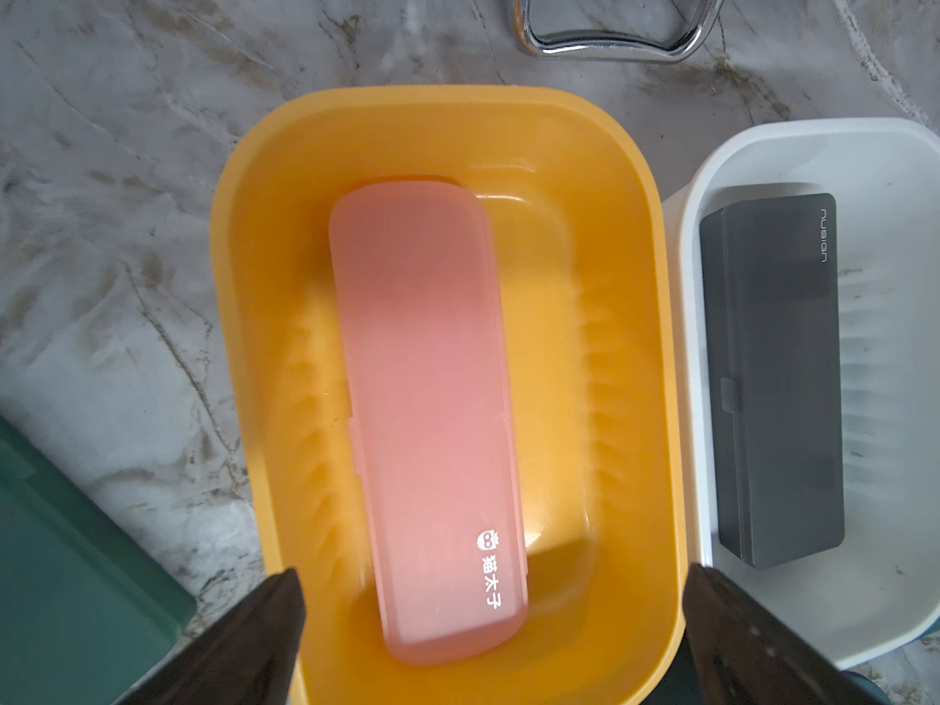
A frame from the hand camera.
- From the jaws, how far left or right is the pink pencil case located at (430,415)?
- Left by 0.029 metres
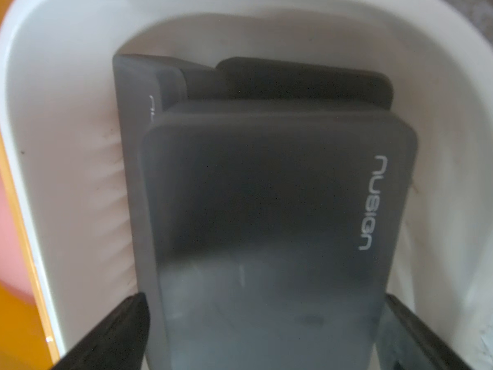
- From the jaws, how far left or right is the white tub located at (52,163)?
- Left by 0.091 metres
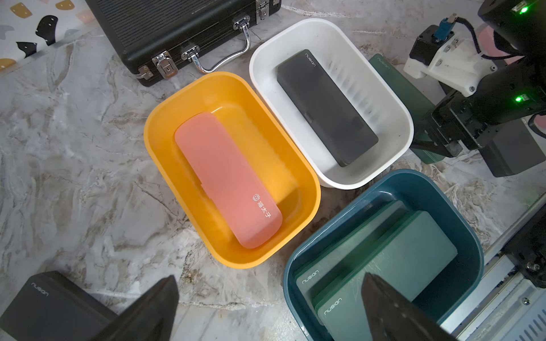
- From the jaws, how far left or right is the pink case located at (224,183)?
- Left by 0.069 metres
